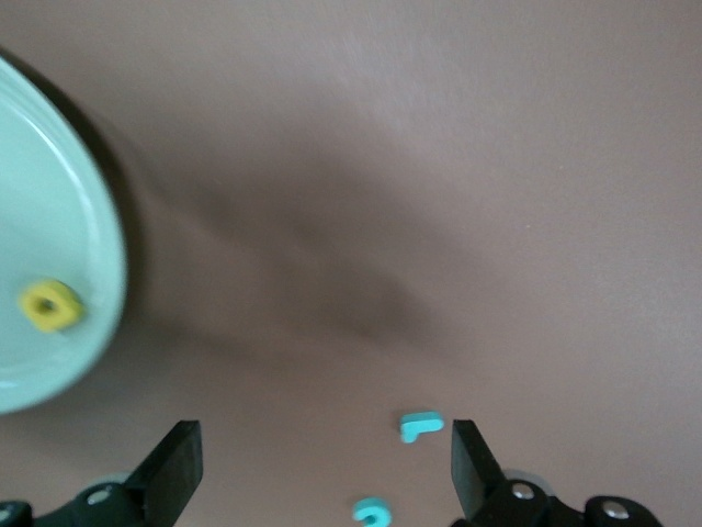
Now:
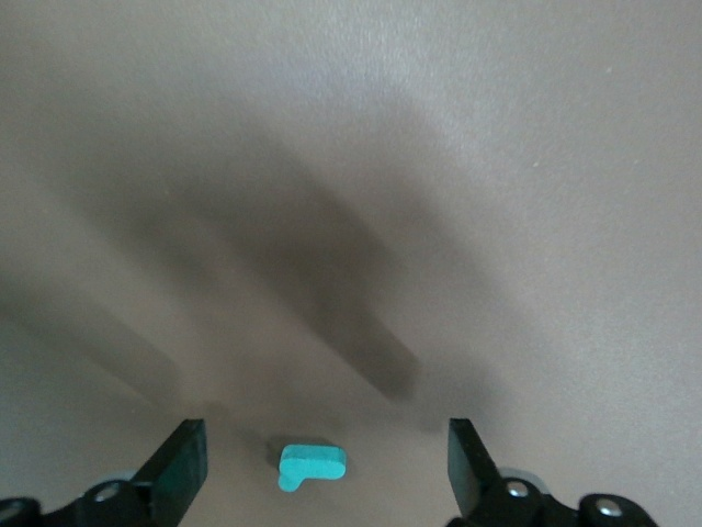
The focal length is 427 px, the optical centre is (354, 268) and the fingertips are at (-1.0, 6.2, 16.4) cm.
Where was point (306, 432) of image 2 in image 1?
[414, 404]
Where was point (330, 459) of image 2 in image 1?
[432, 418]
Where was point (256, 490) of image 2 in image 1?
[387, 445]
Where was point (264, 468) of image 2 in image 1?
[390, 431]
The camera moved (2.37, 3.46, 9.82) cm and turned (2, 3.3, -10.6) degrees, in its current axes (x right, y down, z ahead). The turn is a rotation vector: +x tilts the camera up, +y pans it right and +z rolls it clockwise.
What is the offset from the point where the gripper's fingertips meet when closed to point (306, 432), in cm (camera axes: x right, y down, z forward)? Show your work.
Same point in image 1: (414, 404)
Lens distortion: small
Corrected for the turn = (414, 404) rotated by (-2, -3.3, 10.6) degrees = (362, 426)
Disparity in x = 362 − 306 = 56 px
Pixels from centre = 362 − 354 = 8 px
Depth = (focal length × move right − pixels from centre × move ahead) / disparity = (427 × 2.37 − 8 × 9.82) / 56 = (1011.99 − 78.56) / 56 = 933.43 / 56 = 16.7 cm
Right of the camera = (x − centre x) × depth / focal length = (306 − 354) × 16.7 / 427 = -1.9 cm
Down from the camera = (y − centre y) × depth / focal length = (432 − 268) × 16.7 / 427 = 6.4 cm
From the fingertips = (right, down, depth) − fingertips = (-1.9, 6.4, 16.7) − (-1.0, 6.2, 16.4) = (-0.9, 0.2, 0.3) cm
Between the fingers? yes
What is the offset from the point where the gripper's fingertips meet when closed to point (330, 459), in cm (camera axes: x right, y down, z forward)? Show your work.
Same point in image 1: (432, 418)
Lens distortion: small
Corrected for the turn = (432, 418) rotated by (-2, -3.3, 10.6) degrees = (377, 443)
Disparity in x = 377 − 330 = 47 px
Pixels from centre = 377 − 354 = 23 px
Depth = (focal length × move right − pixels from centre × move ahead) / disparity = (427 × 2.37 − 23 × 9.82) / 47 = (1011.99 − 225.86) / 47 = 786.13 / 47 = 16.7 cm
Right of the camera = (x − centre x) × depth / focal length = (330 − 354) × 16.7 / 427 = -0.9 cm
Down from the camera = (y − centre y) × depth / focal length = (459 − 268) × 16.7 / 427 = 7.5 cm
From the fingertips = (right, down, depth) − fingertips = (-0.9, 7.5, 16.7) − (-1.0, 6.2, 16.4) = (0.1, 1.3, 0.3) cm
Between the fingers? maybe
